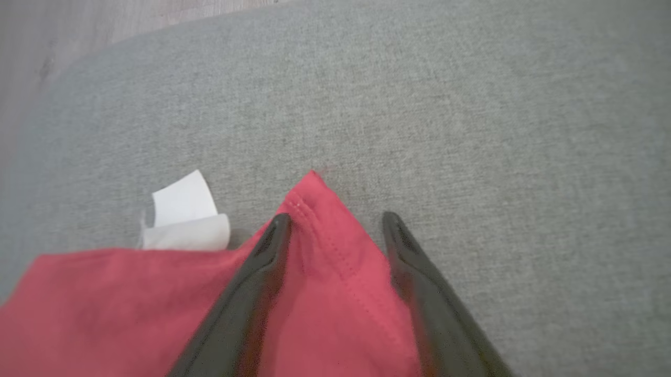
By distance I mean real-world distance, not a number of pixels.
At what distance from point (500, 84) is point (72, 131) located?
9.50 inches

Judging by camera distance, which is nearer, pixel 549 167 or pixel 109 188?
pixel 549 167

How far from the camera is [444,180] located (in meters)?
0.115

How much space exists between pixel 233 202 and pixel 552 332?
14.6 centimetres

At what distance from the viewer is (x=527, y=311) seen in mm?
99

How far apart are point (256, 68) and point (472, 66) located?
4.47 inches

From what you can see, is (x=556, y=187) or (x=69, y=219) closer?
(x=556, y=187)

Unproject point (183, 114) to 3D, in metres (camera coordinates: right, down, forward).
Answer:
(-0.084, -0.047, 0.139)

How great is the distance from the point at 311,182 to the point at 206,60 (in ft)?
0.337

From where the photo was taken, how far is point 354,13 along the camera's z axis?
143 millimetres

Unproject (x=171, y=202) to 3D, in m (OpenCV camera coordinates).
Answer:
(-0.083, 0.001, 0.128)

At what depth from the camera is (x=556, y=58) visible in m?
0.125

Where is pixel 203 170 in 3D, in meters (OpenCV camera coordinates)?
(-0.068, -0.015, 0.130)

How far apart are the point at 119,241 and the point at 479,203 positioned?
0.174m

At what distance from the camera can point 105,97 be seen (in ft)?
0.491

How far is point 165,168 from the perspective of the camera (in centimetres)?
13.3

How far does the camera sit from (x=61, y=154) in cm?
14.4

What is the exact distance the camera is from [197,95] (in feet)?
0.462

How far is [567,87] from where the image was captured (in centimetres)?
11.9

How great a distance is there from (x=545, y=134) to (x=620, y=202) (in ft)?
0.137

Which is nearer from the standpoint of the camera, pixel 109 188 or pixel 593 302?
pixel 593 302
